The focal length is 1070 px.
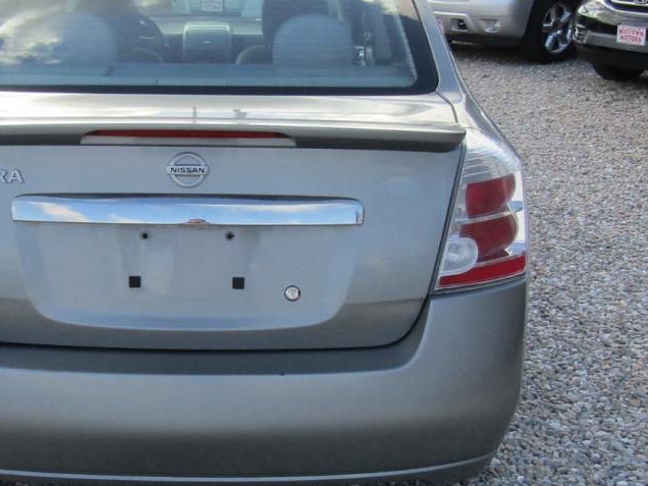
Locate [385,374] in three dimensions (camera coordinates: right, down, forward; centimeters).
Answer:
(14, 30, 247)

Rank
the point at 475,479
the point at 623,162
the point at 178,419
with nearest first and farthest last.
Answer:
the point at 178,419
the point at 475,479
the point at 623,162

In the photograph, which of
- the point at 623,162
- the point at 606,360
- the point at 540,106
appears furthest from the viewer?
the point at 540,106

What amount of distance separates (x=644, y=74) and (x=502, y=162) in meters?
9.82

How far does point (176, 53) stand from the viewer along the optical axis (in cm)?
294

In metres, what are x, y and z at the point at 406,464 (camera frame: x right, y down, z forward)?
(0.19, 0.52, 2.53)

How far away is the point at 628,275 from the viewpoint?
525cm

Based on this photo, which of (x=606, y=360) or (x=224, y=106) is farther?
(x=606, y=360)

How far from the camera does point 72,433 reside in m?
2.36

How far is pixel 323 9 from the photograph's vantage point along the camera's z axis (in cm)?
312

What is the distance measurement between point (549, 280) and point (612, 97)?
18.4 feet

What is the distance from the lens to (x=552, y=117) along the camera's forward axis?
363 inches

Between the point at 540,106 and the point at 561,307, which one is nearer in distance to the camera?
the point at 561,307

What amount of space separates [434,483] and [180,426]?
0.66 m

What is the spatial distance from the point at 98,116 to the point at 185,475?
85 cm

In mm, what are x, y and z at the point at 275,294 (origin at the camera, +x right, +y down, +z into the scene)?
(-112, 118, 2435)

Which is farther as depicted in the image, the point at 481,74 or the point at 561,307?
the point at 481,74

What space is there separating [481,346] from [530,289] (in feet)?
8.12

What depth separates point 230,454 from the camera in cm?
240

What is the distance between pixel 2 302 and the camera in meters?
2.38

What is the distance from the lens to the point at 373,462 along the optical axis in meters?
2.50

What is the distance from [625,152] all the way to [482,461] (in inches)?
225

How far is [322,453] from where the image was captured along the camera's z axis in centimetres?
245
